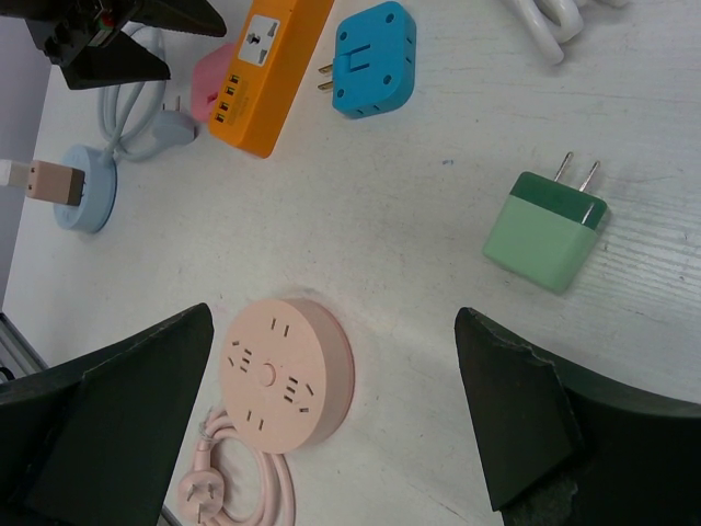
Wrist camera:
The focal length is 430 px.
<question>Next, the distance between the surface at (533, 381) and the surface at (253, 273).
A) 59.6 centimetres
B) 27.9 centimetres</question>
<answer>B) 27.9 centimetres</answer>
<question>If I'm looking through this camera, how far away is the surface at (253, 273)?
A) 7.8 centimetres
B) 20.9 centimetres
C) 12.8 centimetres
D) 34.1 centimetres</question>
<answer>D) 34.1 centimetres</answer>
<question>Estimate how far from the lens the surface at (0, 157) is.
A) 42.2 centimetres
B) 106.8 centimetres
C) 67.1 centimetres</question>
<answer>C) 67.1 centimetres</answer>
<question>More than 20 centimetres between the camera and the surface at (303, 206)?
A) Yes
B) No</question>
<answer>A) Yes</answer>
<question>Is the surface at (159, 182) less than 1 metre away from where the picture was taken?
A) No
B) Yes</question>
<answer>B) Yes</answer>
